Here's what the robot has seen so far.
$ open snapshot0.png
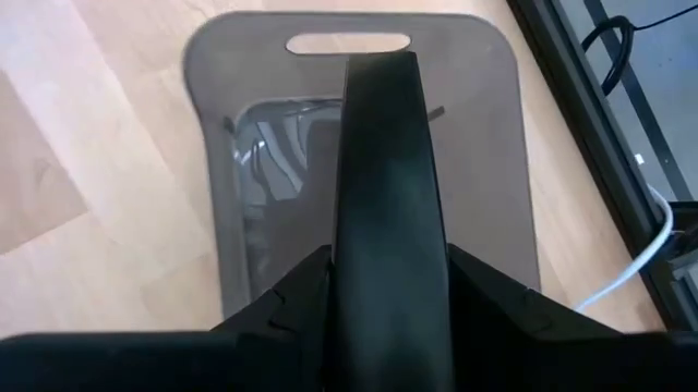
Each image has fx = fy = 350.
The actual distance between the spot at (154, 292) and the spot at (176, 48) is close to 14.1cm.
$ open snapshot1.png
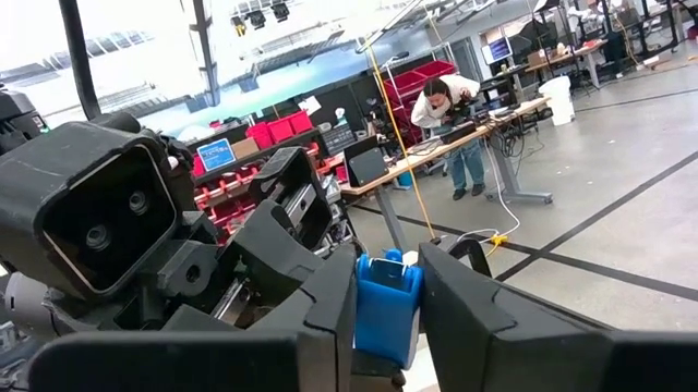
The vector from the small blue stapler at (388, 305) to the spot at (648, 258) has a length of 221.1cm.
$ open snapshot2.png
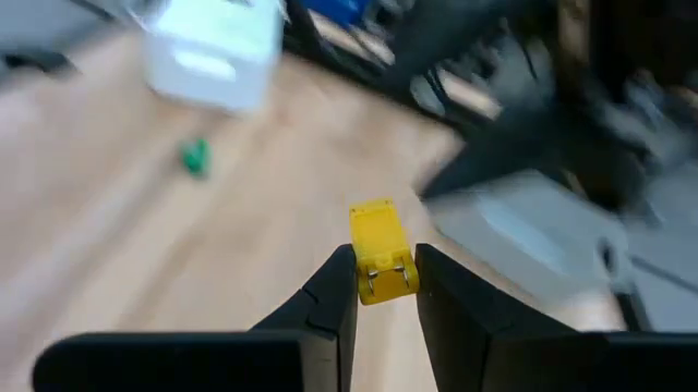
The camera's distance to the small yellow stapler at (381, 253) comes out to 9.9cm.
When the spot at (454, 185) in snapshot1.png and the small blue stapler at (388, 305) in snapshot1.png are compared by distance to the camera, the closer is the small blue stapler at (388, 305) in snapshot1.png.
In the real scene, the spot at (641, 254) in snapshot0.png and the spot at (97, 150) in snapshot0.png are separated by 35.6cm, point to point.
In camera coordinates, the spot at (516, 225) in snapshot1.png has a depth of 261.7cm.
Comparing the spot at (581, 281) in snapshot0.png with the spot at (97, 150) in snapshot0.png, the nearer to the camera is the spot at (97, 150) in snapshot0.png.
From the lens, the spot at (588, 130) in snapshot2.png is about 14.6cm away.
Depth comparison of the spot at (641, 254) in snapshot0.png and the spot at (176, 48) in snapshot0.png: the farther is the spot at (641, 254) in snapshot0.png.
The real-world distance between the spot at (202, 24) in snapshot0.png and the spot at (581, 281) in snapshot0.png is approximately 30.8cm.
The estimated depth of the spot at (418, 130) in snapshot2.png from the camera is 54.2cm.
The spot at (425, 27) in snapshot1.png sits 510.2cm from the camera.
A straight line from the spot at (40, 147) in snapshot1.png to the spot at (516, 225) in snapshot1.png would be 284.1cm long.
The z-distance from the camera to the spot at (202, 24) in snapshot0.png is 20.8cm.
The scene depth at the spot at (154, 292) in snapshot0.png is 19.7cm.
